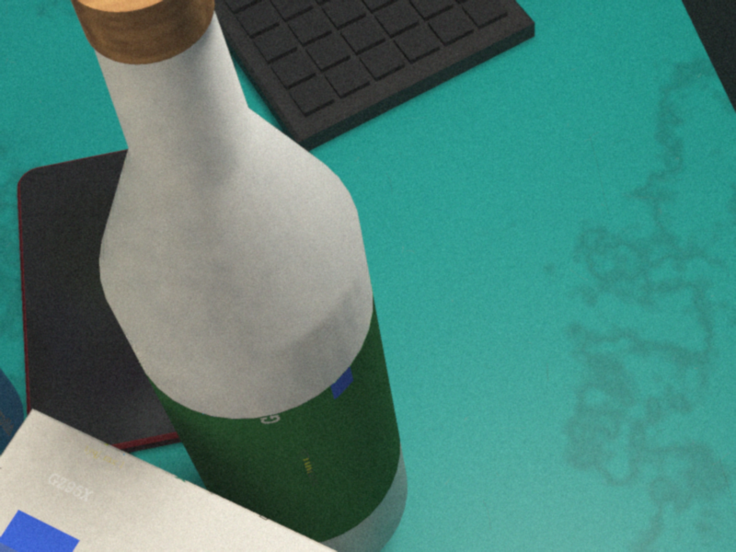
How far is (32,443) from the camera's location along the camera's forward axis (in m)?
0.40

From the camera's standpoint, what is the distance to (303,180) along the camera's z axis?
14.08 inches

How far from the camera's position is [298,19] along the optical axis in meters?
0.65

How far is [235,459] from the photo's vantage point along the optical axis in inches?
16.69

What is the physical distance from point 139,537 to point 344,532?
122 mm

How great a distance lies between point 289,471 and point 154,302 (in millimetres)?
97

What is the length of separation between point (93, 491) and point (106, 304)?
20.6cm

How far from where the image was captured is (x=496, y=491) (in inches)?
21.05

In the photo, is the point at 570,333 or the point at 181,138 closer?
the point at 181,138

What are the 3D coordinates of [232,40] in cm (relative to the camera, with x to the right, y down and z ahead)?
(-6.6, -11.5, 65.3)

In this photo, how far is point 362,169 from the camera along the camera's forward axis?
2.042 ft

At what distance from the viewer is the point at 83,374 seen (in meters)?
0.57

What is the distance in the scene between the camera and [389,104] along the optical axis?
633mm

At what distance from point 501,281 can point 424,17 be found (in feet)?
0.47

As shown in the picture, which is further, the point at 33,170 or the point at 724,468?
the point at 33,170

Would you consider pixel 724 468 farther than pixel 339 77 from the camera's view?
No

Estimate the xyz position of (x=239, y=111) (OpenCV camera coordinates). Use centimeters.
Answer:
(-3.1, -4.0, 32.5)

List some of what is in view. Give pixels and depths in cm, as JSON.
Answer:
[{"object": "bottle", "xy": [244, 285], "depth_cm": 35.1}]
